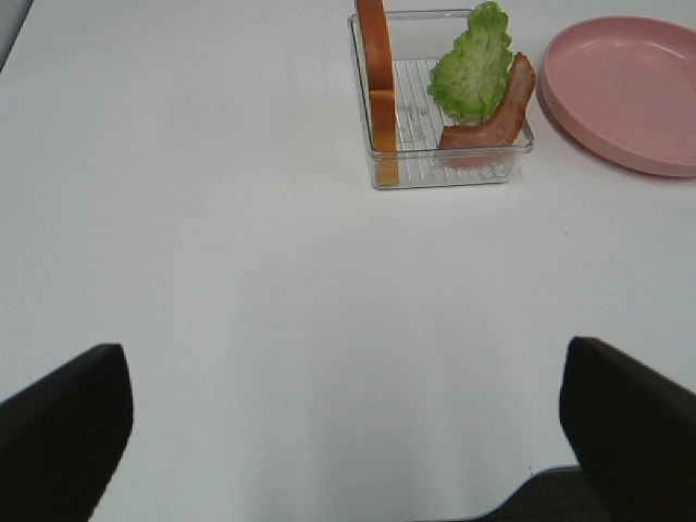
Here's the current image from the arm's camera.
Give a pixel on a lettuce leaf, and its distance along the optical axis in m.
=> (473, 65), 0.524 meters
I'm trying to figure out if pixel (176, 23) or pixel (644, 221) is closer to the camera. Which?
=> pixel (644, 221)
Where in the image can you see the pink plate?
=> (625, 91)
